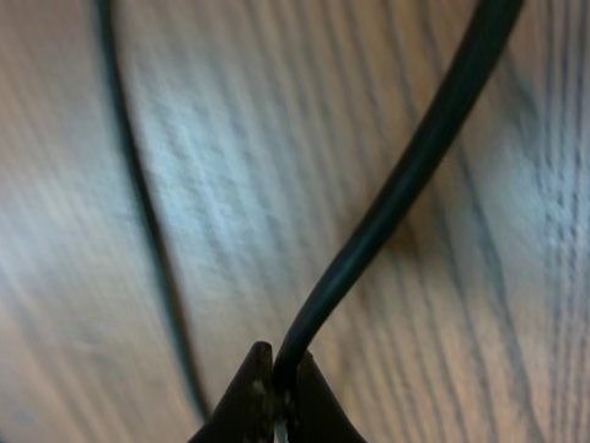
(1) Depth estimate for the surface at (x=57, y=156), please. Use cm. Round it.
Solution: 12 cm
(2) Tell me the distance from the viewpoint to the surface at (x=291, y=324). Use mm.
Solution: 126 mm
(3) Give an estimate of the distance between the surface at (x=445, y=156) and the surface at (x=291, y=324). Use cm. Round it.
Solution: 7 cm
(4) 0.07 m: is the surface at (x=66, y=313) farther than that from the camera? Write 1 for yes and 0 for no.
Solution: 1
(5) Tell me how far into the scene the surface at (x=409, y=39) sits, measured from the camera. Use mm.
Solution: 83 mm
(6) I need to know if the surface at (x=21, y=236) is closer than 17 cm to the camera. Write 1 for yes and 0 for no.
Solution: 1
